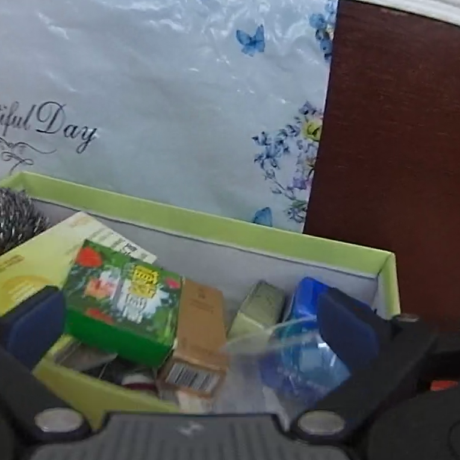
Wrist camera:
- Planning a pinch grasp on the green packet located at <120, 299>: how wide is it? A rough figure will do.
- approx. 6 centimetres
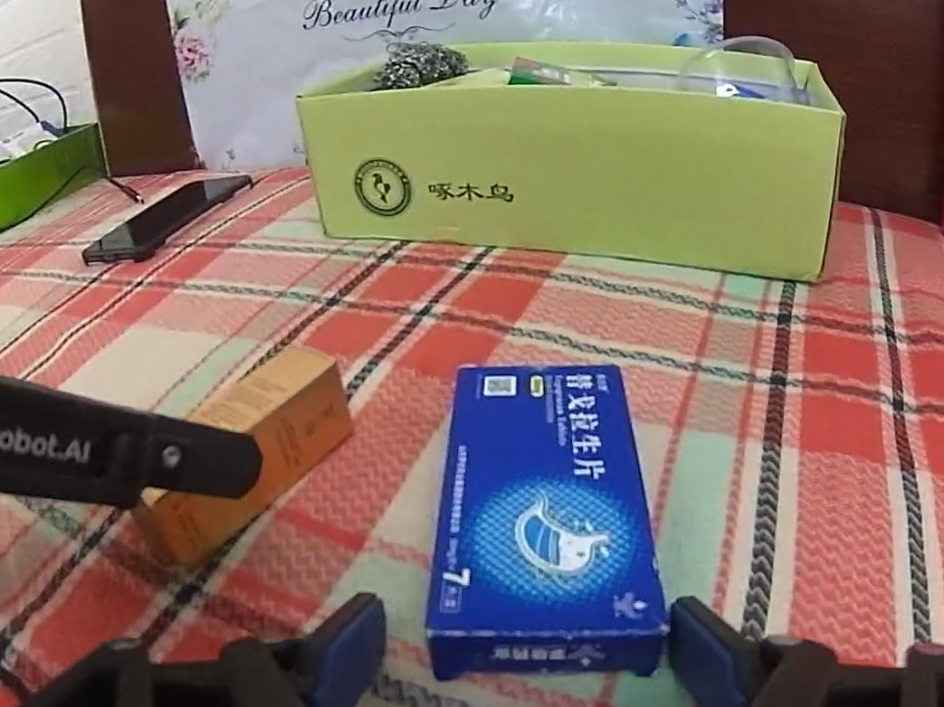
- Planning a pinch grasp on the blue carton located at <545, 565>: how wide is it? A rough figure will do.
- approx. 5 centimetres
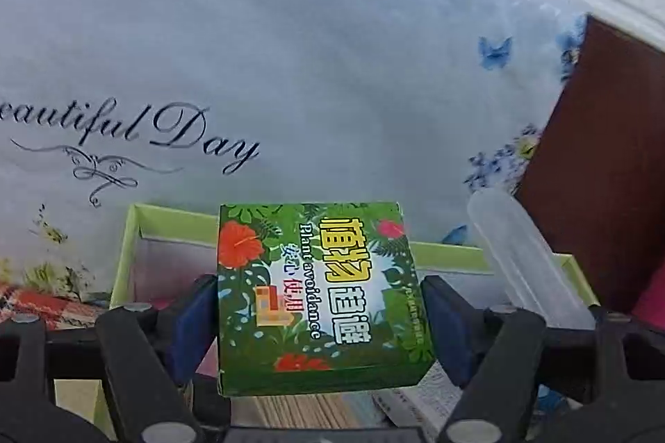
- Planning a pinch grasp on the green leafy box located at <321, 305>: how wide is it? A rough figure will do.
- approx. 5 centimetres
